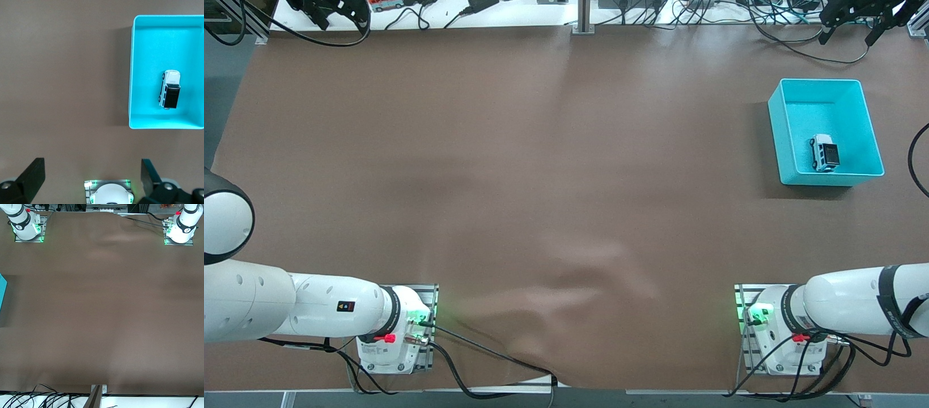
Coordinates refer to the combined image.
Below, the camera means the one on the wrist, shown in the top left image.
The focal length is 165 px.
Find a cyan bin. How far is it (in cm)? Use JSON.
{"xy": [191, 47], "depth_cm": 53.3}
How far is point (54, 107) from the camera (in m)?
0.596
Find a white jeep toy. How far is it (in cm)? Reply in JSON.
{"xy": [169, 89], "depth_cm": 52.5}
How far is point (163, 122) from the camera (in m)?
0.541
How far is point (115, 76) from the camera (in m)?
0.562
